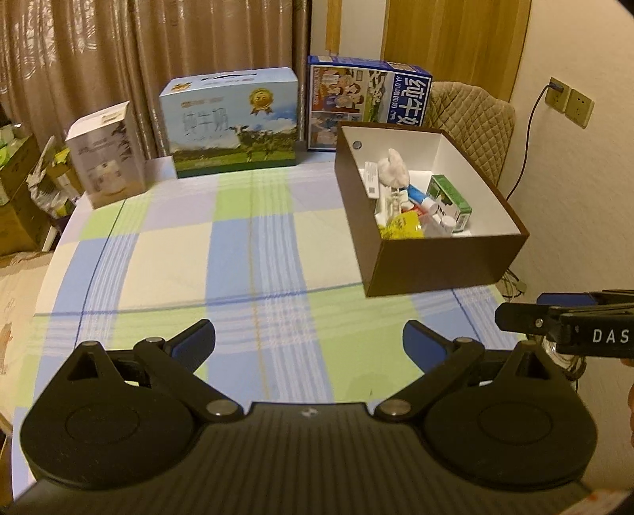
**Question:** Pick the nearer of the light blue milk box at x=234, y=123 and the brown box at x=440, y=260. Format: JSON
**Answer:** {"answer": "brown box"}

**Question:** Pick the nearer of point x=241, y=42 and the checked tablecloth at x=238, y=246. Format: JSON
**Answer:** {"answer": "checked tablecloth at x=238, y=246"}

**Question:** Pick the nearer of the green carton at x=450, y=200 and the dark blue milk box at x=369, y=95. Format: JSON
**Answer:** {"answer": "green carton"}

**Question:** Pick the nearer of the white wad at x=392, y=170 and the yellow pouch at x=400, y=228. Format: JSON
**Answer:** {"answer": "yellow pouch"}

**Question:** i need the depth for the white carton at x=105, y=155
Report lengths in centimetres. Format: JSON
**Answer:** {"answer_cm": 46.1}

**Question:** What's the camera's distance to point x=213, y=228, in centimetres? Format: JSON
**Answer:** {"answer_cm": 49.8}

